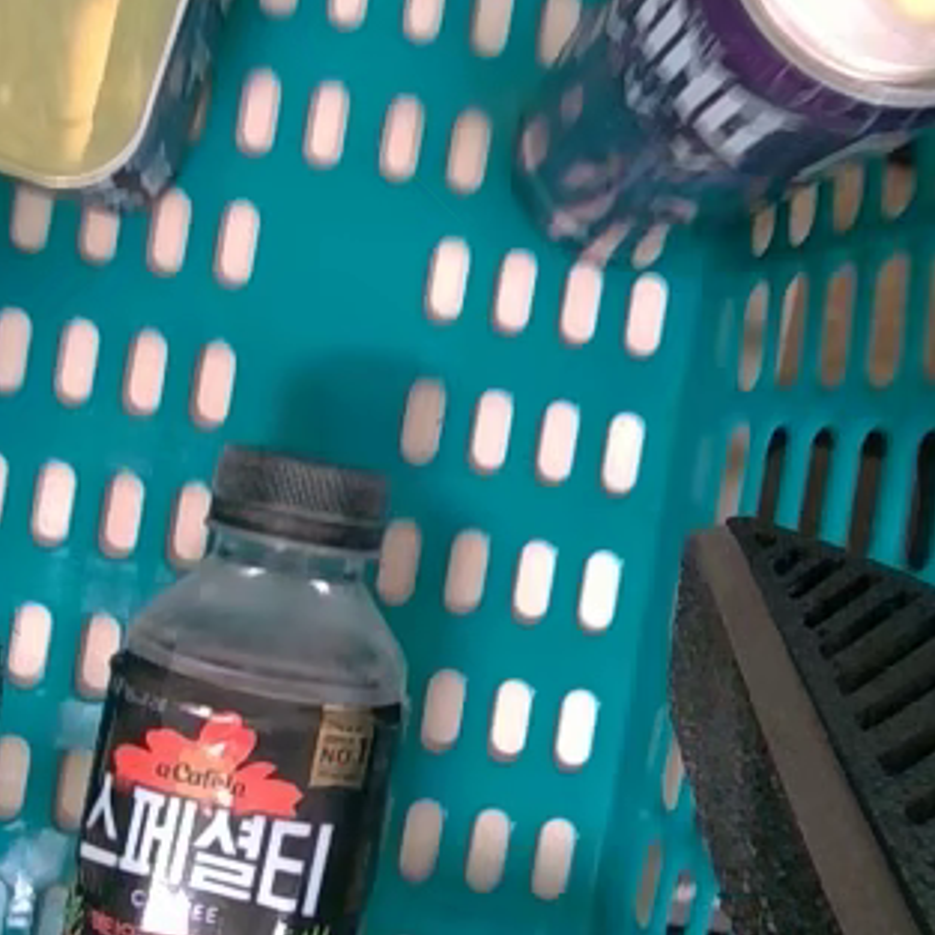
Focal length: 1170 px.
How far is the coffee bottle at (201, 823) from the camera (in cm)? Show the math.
Real span ≈ 6.1 cm
Edges: (88, 801), (375, 858)
Apparent span = √((375 − 88)² + (858 − 801)²) = 293 px
Depth = focal length × real span ÷ apparent span = 1170 × 6.1 ÷ 293 = 24.4 cm
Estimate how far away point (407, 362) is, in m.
0.305
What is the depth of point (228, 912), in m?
0.235
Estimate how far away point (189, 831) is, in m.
0.235
